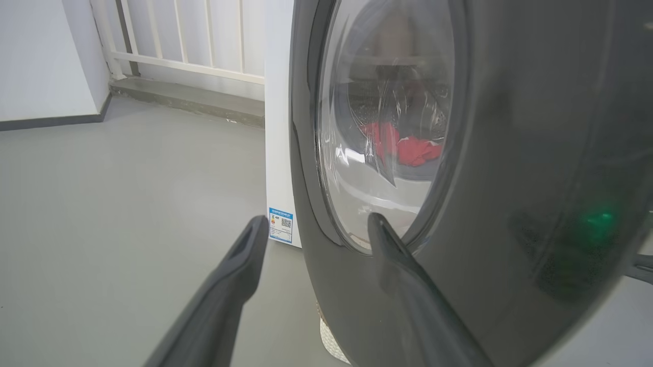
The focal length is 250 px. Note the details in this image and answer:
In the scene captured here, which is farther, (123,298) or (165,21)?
(165,21)

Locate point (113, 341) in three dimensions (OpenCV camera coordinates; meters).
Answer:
(-0.378, 0.258, 0.416)

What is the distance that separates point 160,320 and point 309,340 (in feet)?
0.96

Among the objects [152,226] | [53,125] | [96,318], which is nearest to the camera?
[96,318]

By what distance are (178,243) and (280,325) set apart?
322mm

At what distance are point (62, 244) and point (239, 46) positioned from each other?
0.89 metres

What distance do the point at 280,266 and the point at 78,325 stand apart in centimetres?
39.3

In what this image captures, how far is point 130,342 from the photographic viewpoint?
422 millimetres

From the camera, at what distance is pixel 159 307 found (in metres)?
0.48

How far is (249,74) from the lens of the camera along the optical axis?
1.05 m

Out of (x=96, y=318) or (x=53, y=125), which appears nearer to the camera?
(x=96, y=318)

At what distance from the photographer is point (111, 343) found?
1.353 ft

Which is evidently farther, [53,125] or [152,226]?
[53,125]

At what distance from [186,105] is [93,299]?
88.8cm

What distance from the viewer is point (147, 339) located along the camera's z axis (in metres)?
0.43

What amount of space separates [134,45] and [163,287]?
3.867 feet

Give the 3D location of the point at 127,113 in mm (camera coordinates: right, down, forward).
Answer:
(-879, -362, 1056)

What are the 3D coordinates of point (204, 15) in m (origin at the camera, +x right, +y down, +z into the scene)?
(-0.487, -0.717, 0.954)

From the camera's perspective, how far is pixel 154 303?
48.1 centimetres

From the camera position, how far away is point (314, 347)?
0.49m

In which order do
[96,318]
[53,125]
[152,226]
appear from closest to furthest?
[96,318]
[152,226]
[53,125]

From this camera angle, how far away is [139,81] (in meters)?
1.15

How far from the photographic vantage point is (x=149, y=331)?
0.44 m
